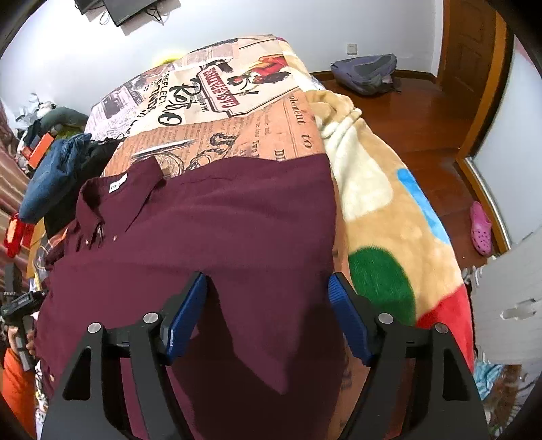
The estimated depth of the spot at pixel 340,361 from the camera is 8.9 centimeters.
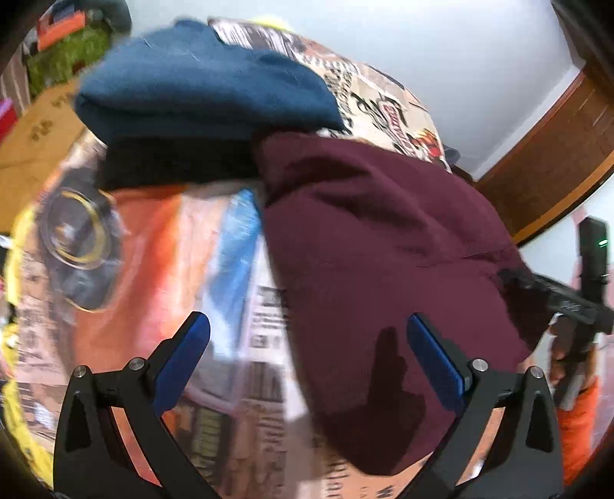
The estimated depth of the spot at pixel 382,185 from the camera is 16.8 centimeters.
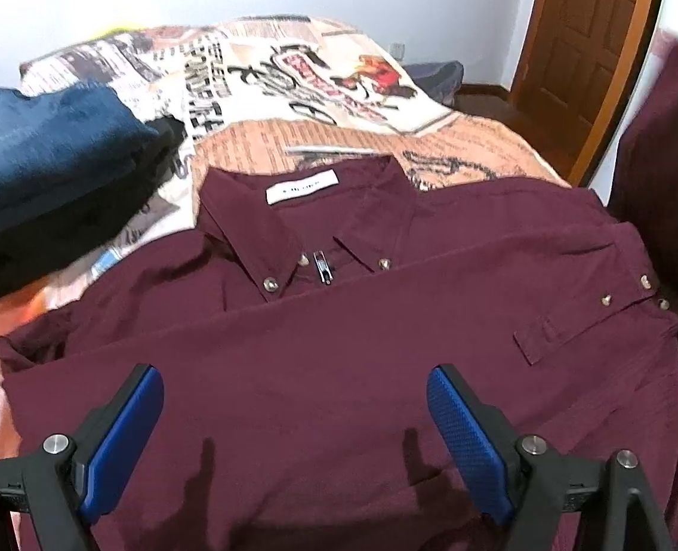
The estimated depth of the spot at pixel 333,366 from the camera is 20.9 centimeters.
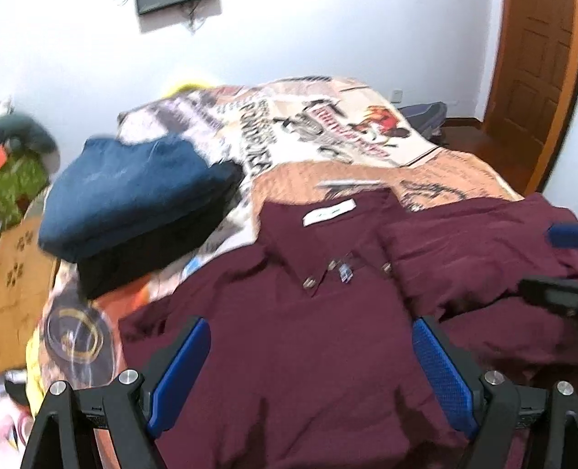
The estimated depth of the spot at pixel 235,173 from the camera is 41.7 centimeters.
